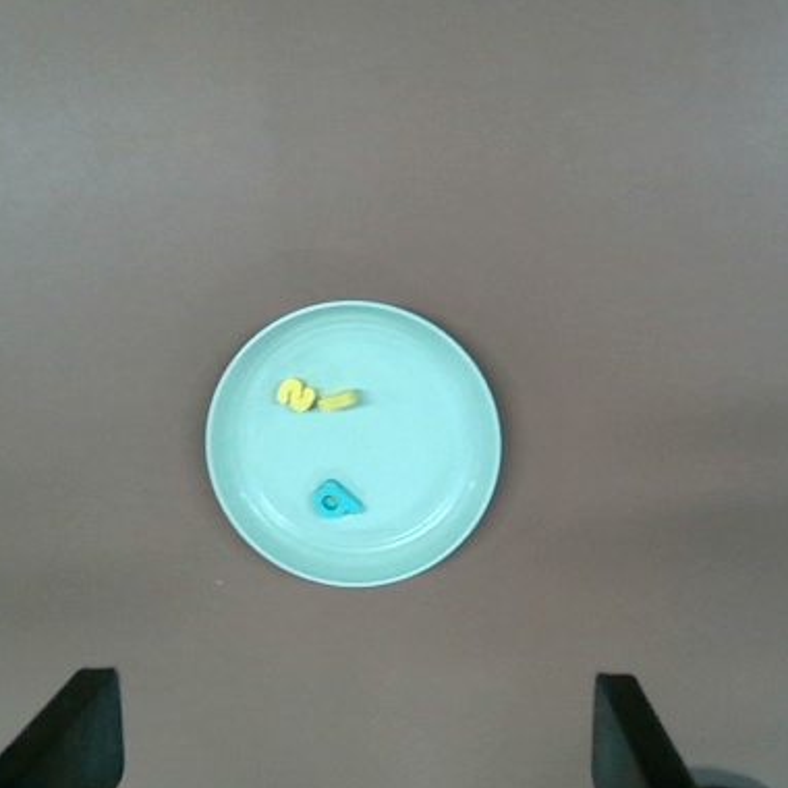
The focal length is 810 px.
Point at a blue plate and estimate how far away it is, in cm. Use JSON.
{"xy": [415, 453], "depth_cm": 56.3}
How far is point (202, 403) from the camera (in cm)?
56.4
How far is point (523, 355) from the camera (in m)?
0.55
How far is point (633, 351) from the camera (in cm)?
55.1
